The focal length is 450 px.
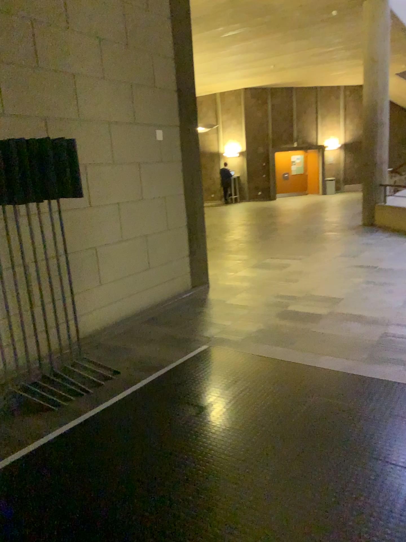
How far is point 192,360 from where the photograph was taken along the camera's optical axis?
3.63 meters

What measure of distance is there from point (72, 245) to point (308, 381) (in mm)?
2447

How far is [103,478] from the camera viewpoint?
84.6 inches

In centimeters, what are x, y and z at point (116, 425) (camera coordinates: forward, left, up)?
(263, 50, -94)

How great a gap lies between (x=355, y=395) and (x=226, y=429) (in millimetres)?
917

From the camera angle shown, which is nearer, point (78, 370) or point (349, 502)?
point (349, 502)

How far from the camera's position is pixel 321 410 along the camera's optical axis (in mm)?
2701

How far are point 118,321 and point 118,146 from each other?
6.03 ft

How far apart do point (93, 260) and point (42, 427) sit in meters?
1.96

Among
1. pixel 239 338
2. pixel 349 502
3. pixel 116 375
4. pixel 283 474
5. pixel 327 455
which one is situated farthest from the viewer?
pixel 239 338

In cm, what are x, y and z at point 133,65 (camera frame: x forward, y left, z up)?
(481, 74, 214)

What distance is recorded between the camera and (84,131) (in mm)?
4254

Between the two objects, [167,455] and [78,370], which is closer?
[167,455]

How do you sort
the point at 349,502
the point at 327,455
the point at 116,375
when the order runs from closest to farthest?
the point at 349,502
the point at 327,455
the point at 116,375

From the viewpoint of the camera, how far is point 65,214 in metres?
4.06

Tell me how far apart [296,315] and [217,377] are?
157cm

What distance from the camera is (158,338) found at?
13.8ft

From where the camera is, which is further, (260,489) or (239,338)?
(239,338)

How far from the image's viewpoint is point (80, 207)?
4.27m

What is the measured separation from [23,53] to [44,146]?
50.0 inches

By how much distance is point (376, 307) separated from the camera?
4637 millimetres

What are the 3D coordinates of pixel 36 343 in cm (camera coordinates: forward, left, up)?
(332, 123, -58)

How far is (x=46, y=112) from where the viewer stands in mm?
3869
